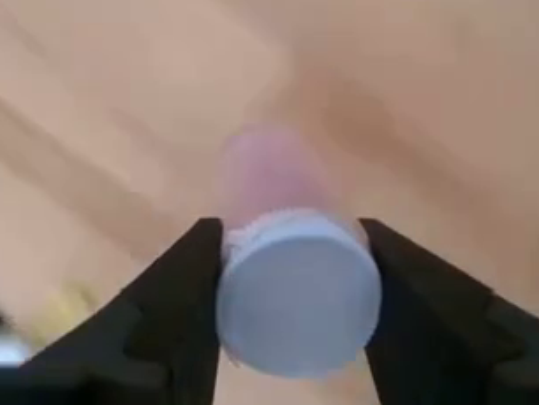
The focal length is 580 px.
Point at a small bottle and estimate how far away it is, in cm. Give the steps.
Location: (300, 282)
Edges: (223, 249), (373, 258)
Apparent size = √((373 − 223)² + (258 − 249)²) = 150 px
Physical size ≈ 2.3 cm
Distance = focal length × physical size / apparent size = 580 × 2.3 / 150 = 8.9 cm
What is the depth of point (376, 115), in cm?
24.0
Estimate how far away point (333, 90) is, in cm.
24.1
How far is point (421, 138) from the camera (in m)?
0.239
